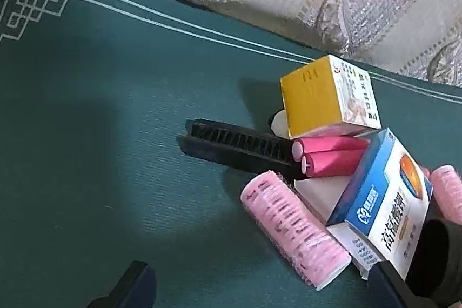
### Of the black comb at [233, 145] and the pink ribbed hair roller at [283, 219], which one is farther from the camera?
The black comb, it's more distant.

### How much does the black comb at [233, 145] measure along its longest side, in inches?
Around 2.9 inches long.

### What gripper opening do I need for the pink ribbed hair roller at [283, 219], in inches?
1.0 inches, roughly.

